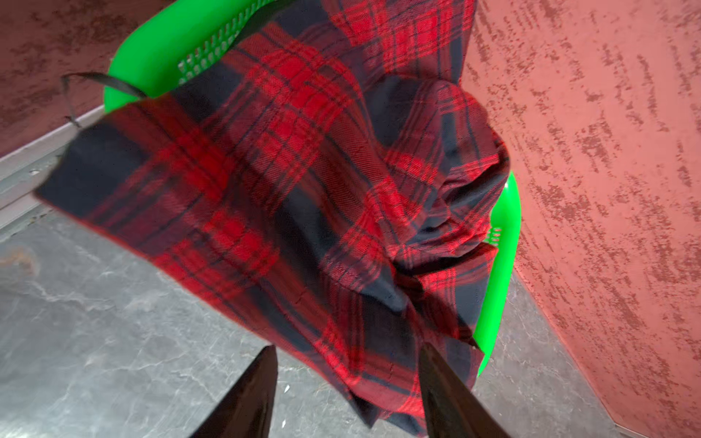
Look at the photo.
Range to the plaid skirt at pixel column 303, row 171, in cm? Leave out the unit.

14.9

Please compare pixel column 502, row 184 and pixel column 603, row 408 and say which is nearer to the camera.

pixel column 502, row 184

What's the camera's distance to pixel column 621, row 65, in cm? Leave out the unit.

24.1

